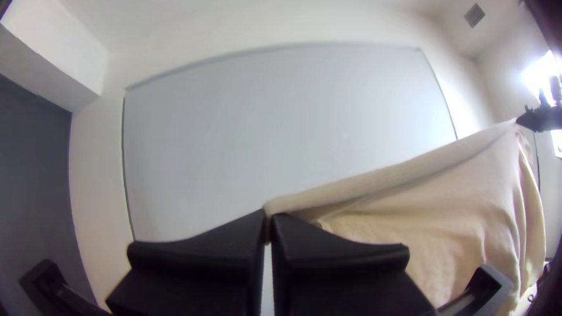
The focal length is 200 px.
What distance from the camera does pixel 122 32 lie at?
0.896 metres

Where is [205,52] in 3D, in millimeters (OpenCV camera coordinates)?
(-317, -562, 899)

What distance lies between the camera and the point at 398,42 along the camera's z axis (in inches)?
34.76

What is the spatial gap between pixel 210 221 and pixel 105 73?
1.212 meters

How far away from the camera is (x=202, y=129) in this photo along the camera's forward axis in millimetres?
852

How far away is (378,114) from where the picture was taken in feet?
2.694

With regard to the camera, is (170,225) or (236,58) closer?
(170,225)

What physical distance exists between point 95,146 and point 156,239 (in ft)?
2.264

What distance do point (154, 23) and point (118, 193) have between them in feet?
3.570

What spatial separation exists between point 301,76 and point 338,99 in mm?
198

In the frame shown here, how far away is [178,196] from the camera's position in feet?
2.669

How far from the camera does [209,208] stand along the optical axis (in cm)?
79.9

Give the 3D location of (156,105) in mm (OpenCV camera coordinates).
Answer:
(-562, -289, 887)

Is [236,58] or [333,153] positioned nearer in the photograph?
[333,153]

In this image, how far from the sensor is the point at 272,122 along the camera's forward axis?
83.8cm

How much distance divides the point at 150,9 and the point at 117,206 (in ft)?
4.212

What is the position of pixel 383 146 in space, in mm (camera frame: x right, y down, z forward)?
(525, -72, 798)

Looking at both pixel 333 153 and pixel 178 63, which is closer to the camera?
pixel 333 153

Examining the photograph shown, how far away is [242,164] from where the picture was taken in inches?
32.21

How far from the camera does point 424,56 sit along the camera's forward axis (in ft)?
2.851

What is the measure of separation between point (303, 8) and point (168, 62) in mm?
830
